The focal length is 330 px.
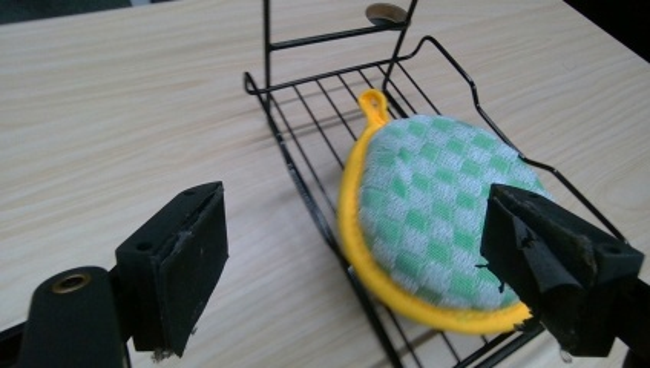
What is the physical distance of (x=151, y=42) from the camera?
0.924 feet

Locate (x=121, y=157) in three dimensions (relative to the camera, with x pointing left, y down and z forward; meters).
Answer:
(0.137, -0.018, 0.223)

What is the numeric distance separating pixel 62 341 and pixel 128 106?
0.777 ft

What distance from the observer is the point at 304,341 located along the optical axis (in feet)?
0.594

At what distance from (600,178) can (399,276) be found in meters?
0.229

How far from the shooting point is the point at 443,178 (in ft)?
0.552

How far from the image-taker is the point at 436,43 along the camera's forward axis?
23.9cm

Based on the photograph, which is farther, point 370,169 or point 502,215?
point 370,169

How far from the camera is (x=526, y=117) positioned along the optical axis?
0.963 feet

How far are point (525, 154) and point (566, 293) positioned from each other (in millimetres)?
238

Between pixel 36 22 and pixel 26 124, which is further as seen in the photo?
pixel 36 22

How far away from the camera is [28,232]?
0.625 ft

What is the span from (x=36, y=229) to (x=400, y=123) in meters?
0.219

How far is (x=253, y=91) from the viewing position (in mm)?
221

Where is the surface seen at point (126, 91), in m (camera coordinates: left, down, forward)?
(0.151, -0.071, 0.252)

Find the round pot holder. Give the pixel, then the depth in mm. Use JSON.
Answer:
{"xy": [430, 223], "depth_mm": 153}

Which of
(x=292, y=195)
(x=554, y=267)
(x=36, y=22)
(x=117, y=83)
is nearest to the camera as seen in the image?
(x=554, y=267)

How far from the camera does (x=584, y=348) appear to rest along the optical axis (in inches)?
2.60
